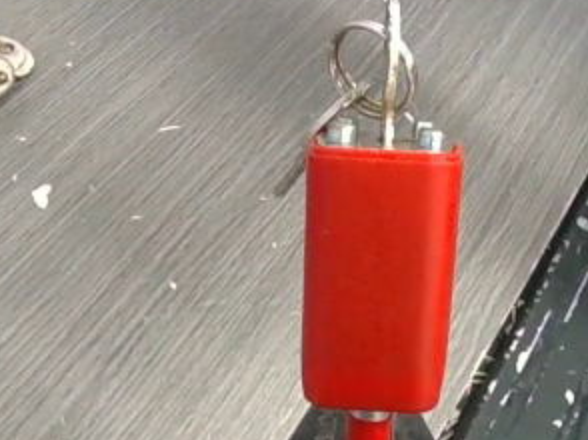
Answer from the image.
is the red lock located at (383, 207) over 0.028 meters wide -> No.
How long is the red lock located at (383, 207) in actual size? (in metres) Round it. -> At its longest, the red lock located at (383, 207) measures roughly 0.03 meters.
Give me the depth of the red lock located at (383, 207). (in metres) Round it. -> From the lens, the red lock located at (383, 207) is about 0.09 meters away.
